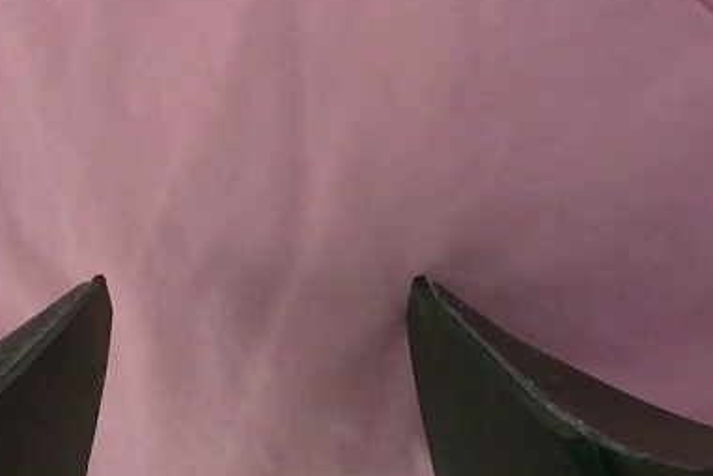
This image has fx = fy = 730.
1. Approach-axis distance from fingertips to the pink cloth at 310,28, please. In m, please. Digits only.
0.052
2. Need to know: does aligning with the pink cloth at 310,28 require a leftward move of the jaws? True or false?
false
